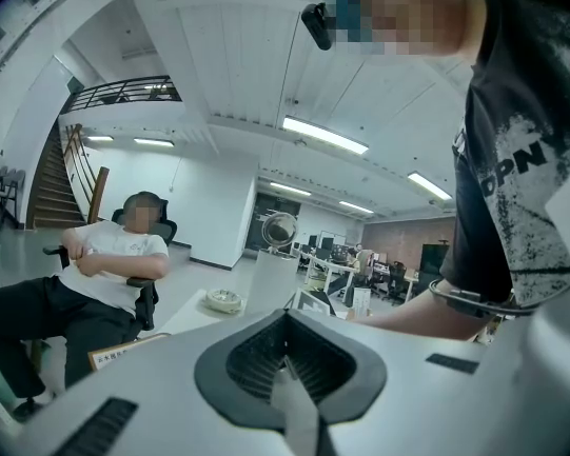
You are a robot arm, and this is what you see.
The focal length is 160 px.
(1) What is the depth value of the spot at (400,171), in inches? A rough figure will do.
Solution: I'd say 108 inches.
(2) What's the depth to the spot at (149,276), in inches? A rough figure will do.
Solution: Maybe 22 inches.
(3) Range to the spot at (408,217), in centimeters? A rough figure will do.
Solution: 409 centimeters, roughly.
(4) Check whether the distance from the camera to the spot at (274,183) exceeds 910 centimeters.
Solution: no
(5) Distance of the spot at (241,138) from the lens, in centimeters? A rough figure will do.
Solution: Around 305 centimeters.
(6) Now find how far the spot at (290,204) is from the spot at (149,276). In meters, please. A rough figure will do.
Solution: Straight line: 4.54 meters.
